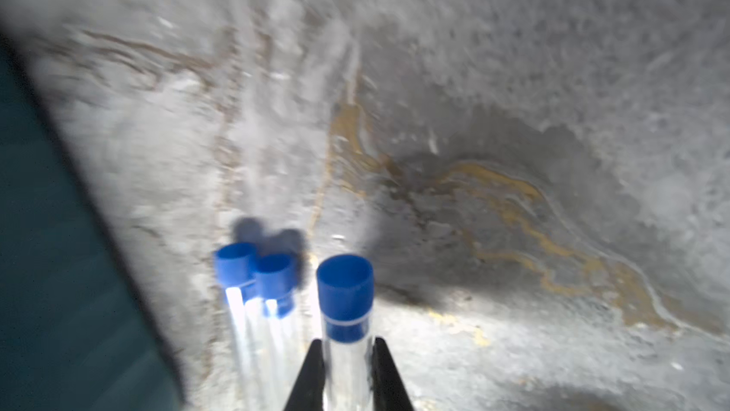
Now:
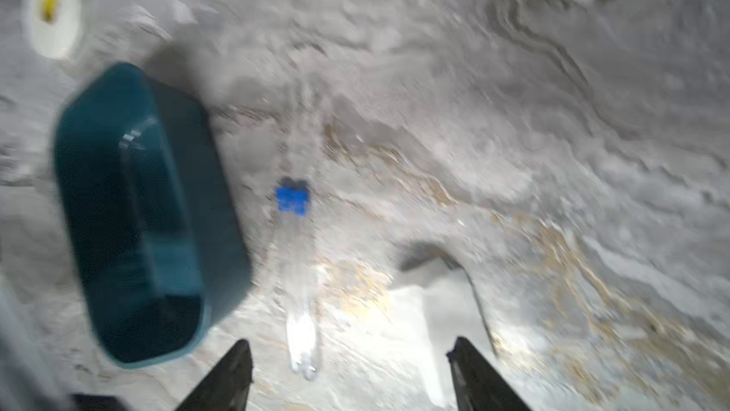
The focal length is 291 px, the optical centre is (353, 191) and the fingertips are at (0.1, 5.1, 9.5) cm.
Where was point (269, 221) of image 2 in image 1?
[206, 302]
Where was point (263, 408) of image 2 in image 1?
out of view
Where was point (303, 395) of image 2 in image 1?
out of view
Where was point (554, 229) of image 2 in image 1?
out of view
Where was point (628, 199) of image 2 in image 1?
out of view
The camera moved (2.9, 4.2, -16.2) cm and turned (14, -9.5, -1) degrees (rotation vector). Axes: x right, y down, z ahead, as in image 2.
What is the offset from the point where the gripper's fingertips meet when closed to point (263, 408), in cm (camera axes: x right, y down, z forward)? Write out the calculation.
In image 1: out of view, so can't triangulate
Depth by eye: about 29.5 cm
Right of the camera: about -9.1 cm
Down from the camera: about 20.6 cm
Offset = (right, down, depth) - fingertips = (-9.1, 20.6, 29.5) - (0.1, 5.1, 9.5) = (-9.2, 15.5, 20.0) cm
Between the fingers? no
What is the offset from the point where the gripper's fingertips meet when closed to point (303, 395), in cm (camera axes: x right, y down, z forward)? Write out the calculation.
In image 1: out of view, so can't triangulate
Depth by eye: about 27.7 cm
Right of the camera: about -4.8 cm
Down from the camera: about 18.1 cm
Offset = (right, down, depth) - fingertips = (-4.8, 18.1, 27.7) - (0.1, 5.1, 9.5) = (-4.9, 13.0, 18.2) cm
Between the fingers? no
